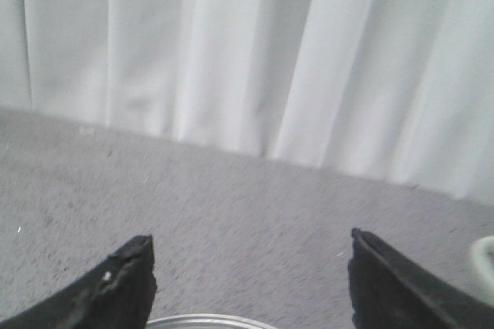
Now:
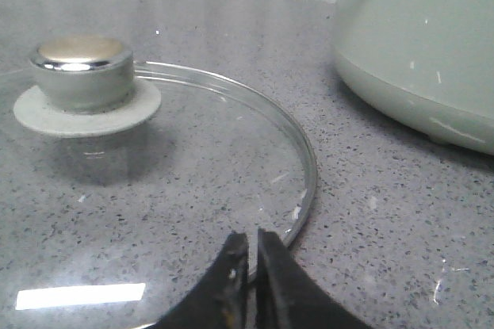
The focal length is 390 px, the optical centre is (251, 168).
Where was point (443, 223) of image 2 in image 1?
out of view
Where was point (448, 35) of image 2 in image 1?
out of view
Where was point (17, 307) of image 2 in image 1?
out of view
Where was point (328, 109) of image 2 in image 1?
out of view
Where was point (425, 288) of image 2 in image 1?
out of view
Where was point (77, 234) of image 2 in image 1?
out of view
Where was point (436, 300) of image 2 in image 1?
out of view
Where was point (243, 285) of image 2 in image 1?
on the gripper
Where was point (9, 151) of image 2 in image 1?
out of view
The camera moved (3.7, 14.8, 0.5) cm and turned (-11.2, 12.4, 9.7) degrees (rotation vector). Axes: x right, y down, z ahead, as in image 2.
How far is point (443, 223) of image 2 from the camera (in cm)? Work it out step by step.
Same point in image 1: out of view, so can't triangulate
Estimated depth ≈ 20.6 cm
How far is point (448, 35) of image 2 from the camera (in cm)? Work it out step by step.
Same point in image 1: out of view, so can't triangulate
Estimated depth ≈ 21.3 cm
